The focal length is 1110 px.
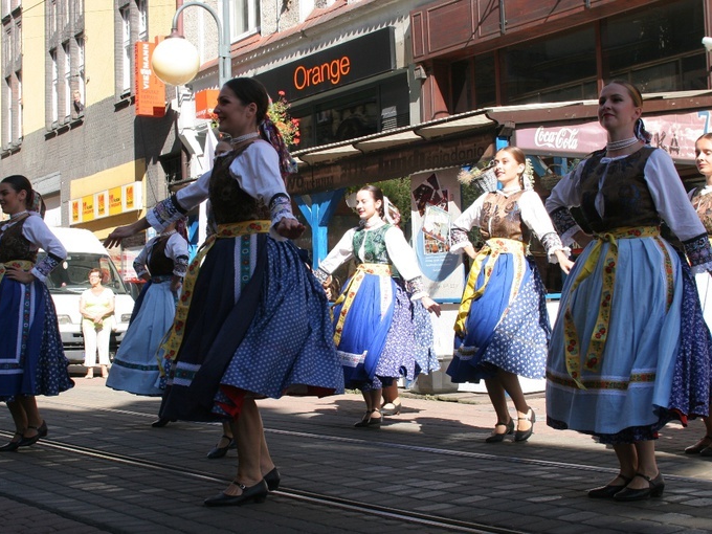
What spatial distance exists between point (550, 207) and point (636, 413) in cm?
136

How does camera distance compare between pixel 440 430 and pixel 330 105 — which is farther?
pixel 330 105

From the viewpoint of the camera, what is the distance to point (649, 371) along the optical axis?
484 centimetres

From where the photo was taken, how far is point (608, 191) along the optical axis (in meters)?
5.13

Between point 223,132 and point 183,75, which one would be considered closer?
point 223,132

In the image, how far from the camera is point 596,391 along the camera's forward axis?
4.91 m

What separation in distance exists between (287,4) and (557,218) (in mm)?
16935

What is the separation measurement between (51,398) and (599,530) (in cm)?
887

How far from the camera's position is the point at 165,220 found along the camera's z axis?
227 inches

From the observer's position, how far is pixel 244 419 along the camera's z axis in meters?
5.06

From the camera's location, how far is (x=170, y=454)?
703cm

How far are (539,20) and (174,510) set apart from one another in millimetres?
11823

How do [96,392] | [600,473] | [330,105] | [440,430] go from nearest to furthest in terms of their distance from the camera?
[600,473], [440,430], [96,392], [330,105]

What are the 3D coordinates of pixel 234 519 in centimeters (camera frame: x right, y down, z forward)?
(-52, 108, 472)

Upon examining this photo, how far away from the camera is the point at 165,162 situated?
26439mm

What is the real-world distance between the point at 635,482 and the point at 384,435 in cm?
334

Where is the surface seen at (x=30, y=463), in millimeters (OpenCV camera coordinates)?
(-1974, 1192, 6710)

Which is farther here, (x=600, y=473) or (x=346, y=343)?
(x=346, y=343)

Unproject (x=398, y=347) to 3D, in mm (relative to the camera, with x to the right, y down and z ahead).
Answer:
(331, 625, 8643)

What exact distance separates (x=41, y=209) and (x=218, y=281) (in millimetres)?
3221

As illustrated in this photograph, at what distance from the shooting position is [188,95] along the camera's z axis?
81.7 feet

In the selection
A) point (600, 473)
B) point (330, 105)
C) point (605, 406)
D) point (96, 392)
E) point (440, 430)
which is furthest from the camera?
point (330, 105)

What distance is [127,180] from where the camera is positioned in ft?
92.1
